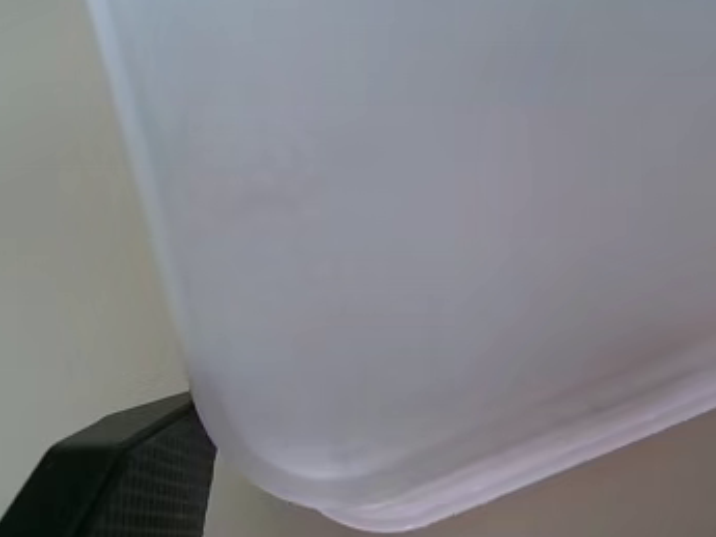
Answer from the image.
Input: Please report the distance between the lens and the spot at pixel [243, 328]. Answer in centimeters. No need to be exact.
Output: Around 9 centimeters
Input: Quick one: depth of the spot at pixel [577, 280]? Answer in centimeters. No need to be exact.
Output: Around 9 centimeters
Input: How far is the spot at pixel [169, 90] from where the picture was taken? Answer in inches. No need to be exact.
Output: Around 4 inches
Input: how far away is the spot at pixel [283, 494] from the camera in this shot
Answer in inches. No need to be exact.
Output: Around 4 inches
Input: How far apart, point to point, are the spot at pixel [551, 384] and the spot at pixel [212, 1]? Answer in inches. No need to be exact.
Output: Around 3 inches
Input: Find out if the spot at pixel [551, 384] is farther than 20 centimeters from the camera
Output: No
